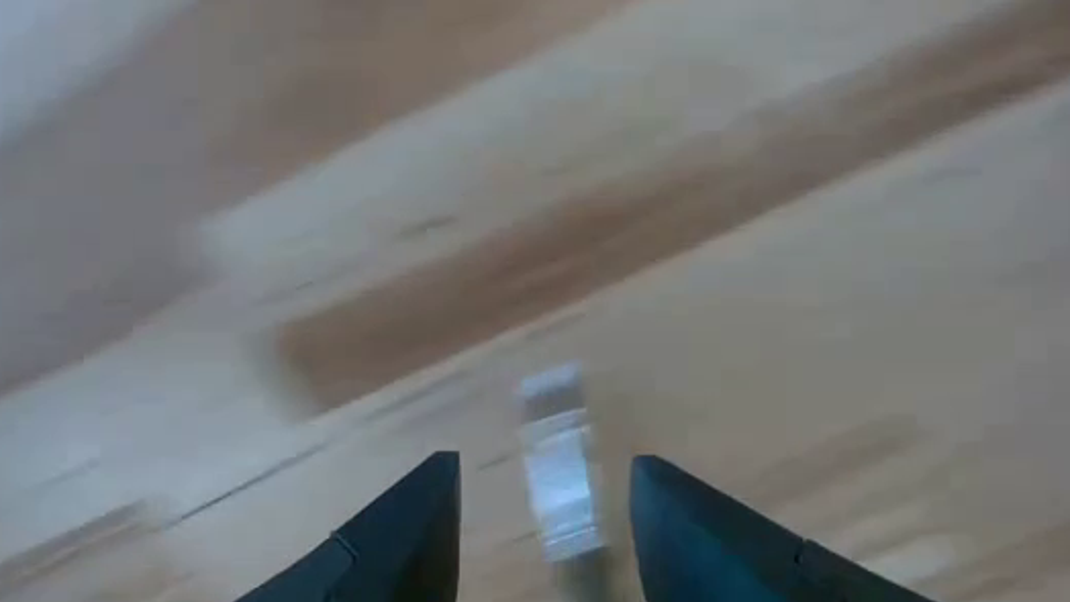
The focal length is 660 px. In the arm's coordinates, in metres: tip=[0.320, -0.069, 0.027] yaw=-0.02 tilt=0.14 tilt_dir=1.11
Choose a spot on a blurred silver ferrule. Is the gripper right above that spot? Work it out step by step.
Blurred silver ferrule: at (554, 480)
Going straight down, the gripper lands at: (540, 440)
Error right in the image ≈ 0.003 m
Error up in the image ≈ -0.009 m
Image right, in the arm's axes = (cos(yaw), sin(yaw)) = (cos(-0.02), sin(-0.02)) = (1.000, -0.020)
Image up, in the arm's axes = (-sin(yaw), cos(yaw)) = (0.020, 1.000)
Move = error right × image right + error up × image up = 0.003 × (1.000, -0.020) + (-0.009) × (0.020, 1.000) = (0.003, -0.009) m
New position = tip + move = (0.320, -0.069) + (0.003, -0.009) = (0.323, -0.078) m
Distance to move = √(0.003² + (-0.009)²) = 0.009 m
Lined up (within 0.02 m)? 0.009 < 0.02, so yes
